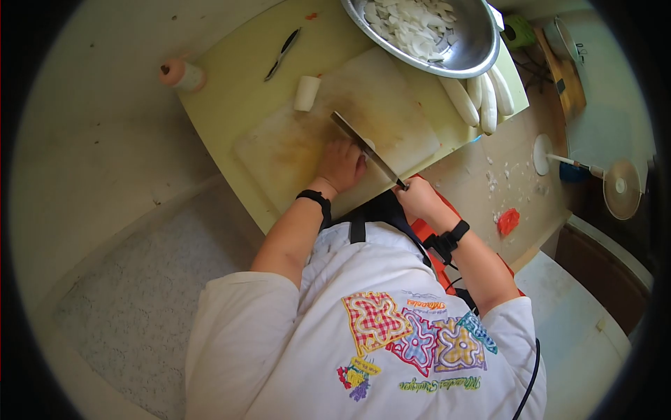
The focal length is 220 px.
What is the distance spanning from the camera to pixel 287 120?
1.502 feet

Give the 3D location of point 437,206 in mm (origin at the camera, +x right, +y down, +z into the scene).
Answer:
(199, -8, 380)

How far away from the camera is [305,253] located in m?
0.34

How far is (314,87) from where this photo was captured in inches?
16.70

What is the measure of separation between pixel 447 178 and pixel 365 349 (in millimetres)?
1440

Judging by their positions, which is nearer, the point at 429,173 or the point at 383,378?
the point at 383,378

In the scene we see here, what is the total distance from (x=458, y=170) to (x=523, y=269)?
1.70m

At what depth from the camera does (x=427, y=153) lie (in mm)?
502

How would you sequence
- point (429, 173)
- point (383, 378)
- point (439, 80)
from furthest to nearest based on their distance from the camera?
point (429, 173)
point (439, 80)
point (383, 378)

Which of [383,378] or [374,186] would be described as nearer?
[383,378]

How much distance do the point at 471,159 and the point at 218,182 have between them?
5.381ft

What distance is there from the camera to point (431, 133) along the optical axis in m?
0.48

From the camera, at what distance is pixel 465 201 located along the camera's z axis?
1.44 meters

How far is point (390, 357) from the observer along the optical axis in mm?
164

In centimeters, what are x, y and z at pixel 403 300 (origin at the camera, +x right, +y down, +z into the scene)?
(8.5, 11.2, 23.9)

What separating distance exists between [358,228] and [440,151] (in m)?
0.31

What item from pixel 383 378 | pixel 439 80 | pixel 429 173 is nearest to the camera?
pixel 383 378

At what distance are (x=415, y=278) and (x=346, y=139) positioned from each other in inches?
11.76

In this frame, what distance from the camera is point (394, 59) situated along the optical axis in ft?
1.32

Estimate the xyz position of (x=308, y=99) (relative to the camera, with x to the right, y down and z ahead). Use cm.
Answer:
(-5.8, -24.9, 43.6)

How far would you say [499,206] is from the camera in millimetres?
1513

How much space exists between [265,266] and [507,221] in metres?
2.12

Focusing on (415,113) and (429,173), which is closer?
(415,113)
